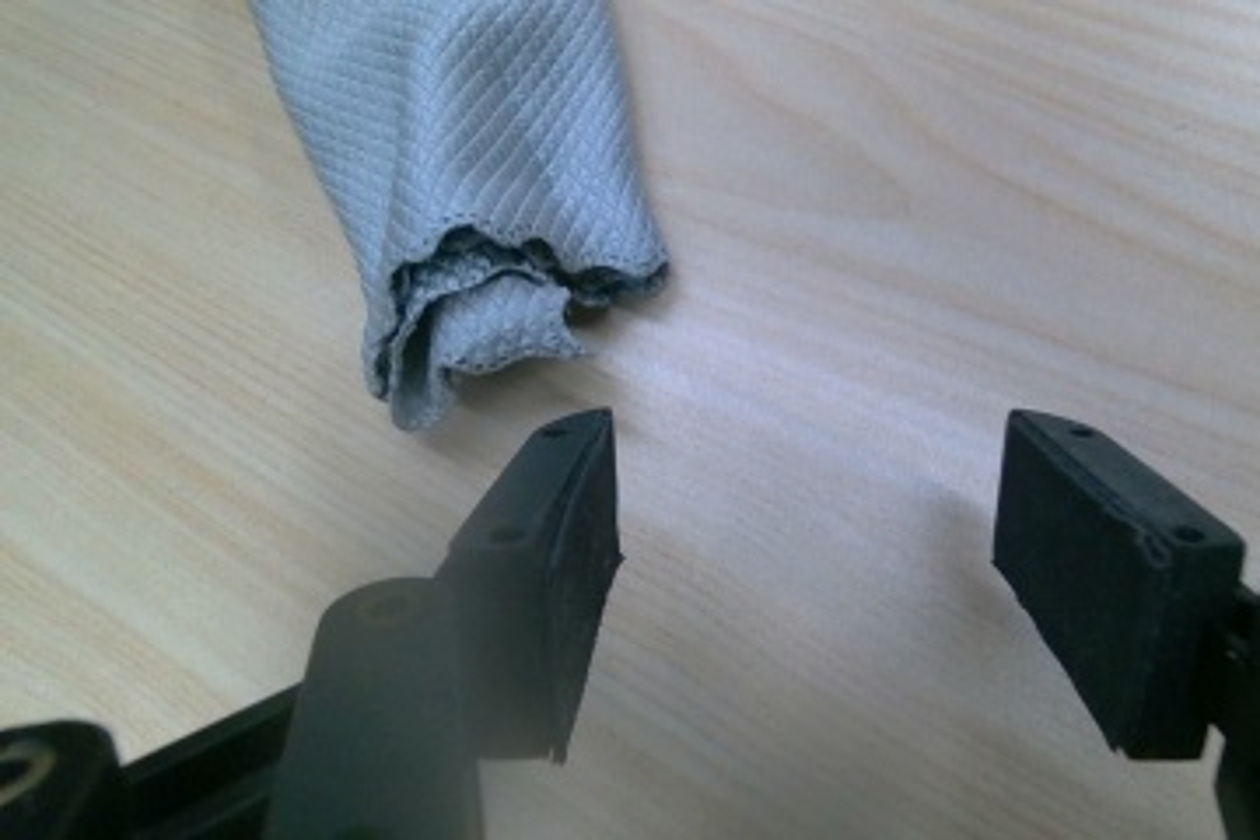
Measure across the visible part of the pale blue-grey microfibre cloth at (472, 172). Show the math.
Actual size ~ 5.6 cm
Endpoints: (341, 213), (625, 125)
Apparent size = sqrt((625 - 341)**2 + (213 - 125)**2) = 297 px
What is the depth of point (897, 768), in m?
0.114
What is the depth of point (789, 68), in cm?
15.2
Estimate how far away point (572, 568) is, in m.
0.077
